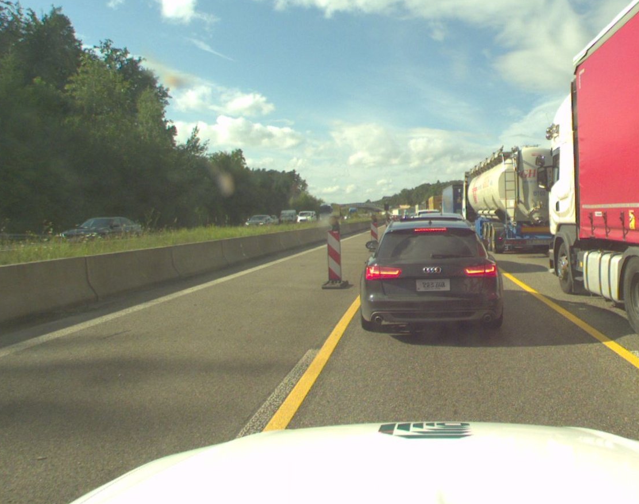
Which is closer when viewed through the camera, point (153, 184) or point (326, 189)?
point (326, 189)

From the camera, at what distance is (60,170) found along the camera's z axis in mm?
47181

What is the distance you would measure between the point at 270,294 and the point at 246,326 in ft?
10.4

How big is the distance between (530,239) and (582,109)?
10.5 metres

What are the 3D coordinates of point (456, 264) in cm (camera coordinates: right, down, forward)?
(165, 15, 643)

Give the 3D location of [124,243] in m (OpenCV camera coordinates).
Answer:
(-4.26, -0.23, 13.74)

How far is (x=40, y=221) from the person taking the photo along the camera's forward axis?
45505mm

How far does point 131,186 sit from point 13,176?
14.7 meters

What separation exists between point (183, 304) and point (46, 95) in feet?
154

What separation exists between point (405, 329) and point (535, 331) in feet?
5.84

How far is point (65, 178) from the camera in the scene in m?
47.0

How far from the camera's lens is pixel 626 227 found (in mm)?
6400

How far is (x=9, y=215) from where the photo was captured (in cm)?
4349

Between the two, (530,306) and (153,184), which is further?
(153,184)

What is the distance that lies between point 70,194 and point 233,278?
39.4 metres

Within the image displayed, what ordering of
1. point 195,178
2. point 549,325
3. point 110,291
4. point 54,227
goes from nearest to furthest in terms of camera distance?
point 549,325 → point 110,291 → point 54,227 → point 195,178

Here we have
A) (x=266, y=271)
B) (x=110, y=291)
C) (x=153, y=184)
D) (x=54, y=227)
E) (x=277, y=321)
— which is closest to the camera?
(x=277, y=321)

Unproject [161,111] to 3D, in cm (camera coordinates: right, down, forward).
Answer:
(-1531, -1416, 5905)

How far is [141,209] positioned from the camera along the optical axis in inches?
2313

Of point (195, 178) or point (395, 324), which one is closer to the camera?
point (395, 324)

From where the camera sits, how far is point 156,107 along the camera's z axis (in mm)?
59549

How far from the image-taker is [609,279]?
7326 millimetres

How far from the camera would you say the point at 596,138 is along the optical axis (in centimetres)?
744
